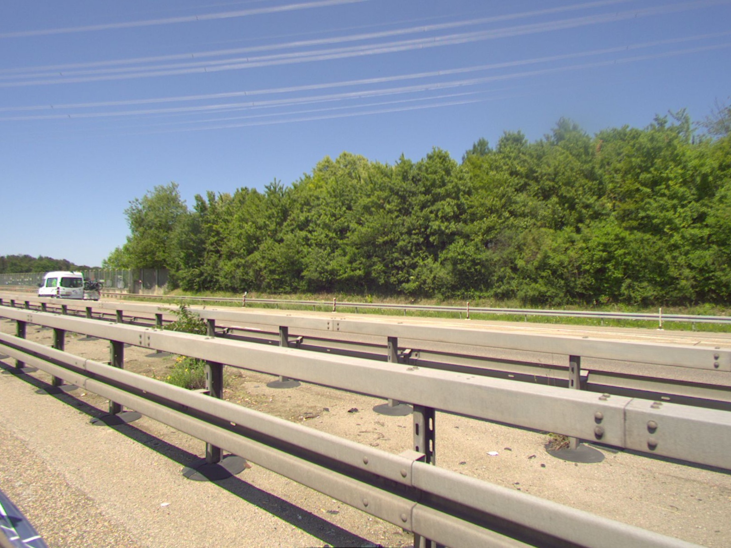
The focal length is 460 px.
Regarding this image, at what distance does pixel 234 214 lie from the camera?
53109mm

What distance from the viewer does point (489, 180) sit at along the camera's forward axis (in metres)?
34.3

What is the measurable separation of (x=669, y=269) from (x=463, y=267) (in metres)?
12.4

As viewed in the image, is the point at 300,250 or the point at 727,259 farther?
the point at 300,250

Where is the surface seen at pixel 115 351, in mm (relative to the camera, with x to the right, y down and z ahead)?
(-5388, 1625, 9714)

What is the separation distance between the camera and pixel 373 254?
3749cm

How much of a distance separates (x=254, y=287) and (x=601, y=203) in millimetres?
31746

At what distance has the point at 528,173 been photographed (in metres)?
36.7

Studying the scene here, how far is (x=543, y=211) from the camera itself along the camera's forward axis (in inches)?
1340

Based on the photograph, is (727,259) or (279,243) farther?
(279,243)

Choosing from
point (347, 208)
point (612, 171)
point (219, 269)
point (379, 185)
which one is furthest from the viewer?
point (219, 269)

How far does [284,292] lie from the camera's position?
4351cm

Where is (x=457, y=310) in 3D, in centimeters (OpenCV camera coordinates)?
(585, 225, 2922)

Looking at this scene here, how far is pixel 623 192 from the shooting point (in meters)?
31.4

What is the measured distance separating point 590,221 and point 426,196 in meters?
12.1

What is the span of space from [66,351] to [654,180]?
32.6 metres

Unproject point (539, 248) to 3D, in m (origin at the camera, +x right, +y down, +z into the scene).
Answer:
(11.75, -1.68, 31.12)

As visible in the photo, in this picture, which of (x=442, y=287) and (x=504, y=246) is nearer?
(x=504, y=246)

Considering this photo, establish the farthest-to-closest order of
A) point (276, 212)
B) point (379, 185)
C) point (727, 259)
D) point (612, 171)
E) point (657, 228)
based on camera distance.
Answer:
point (276, 212)
point (379, 185)
point (612, 171)
point (657, 228)
point (727, 259)

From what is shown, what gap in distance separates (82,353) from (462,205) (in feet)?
110

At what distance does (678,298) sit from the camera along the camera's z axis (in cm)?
2708

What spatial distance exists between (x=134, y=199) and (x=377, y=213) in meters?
35.7

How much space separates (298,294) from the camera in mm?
42616
